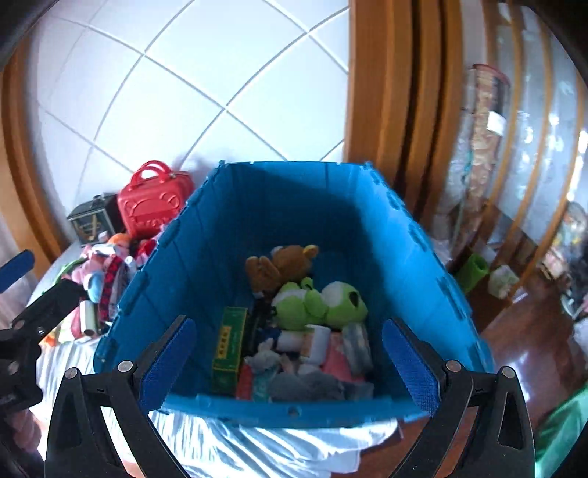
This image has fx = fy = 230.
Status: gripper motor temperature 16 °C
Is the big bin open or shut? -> The big bin is open at the top.
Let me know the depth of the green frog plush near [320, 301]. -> 17.5in
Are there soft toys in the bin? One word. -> Yes
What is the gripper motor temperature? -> The gripper motor temperature is 16 °C.
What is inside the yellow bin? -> The bin is blue, not yellow, and it holds plush toys and other small items.
